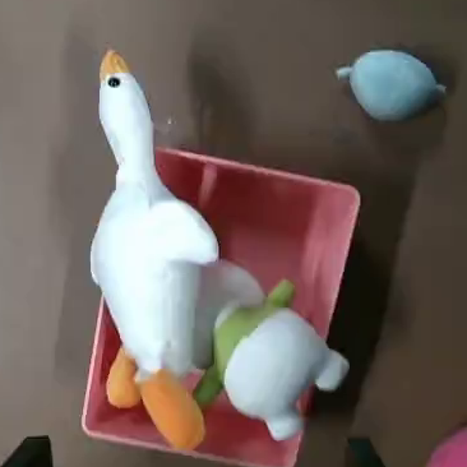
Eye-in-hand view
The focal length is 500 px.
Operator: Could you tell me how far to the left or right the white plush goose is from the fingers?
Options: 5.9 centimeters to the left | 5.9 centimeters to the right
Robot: 5.9 centimeters to the left
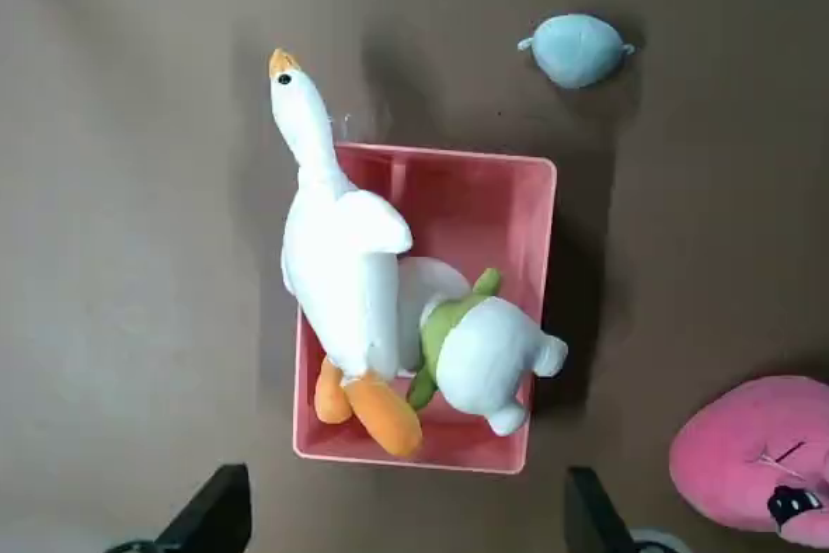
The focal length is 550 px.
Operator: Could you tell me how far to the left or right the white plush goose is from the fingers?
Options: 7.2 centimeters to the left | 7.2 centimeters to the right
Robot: 7.2 centimeters to the left
